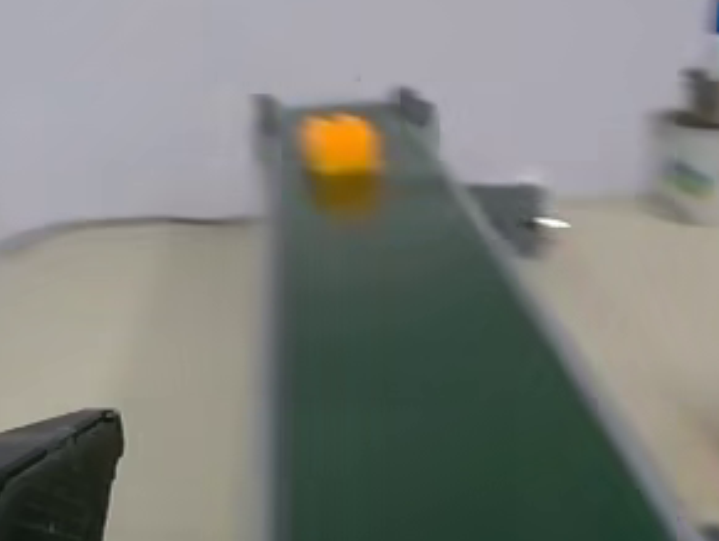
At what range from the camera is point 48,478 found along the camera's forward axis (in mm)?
82

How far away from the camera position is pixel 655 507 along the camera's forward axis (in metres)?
0.178

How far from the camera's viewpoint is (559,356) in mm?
247

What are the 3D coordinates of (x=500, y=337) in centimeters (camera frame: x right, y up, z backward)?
(3.7, -1.8, -26.1)

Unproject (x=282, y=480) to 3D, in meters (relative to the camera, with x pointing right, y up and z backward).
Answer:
(-0.016, -0.043, -0.195)

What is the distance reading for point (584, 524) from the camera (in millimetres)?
174

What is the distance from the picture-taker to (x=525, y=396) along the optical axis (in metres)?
0.224

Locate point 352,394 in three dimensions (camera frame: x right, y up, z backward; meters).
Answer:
(-0.002, -0.030, -0.235)

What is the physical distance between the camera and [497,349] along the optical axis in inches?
9.96

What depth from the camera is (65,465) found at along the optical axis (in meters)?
0.087

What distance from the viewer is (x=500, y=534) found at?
171 millimetres

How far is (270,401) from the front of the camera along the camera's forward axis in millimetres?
244
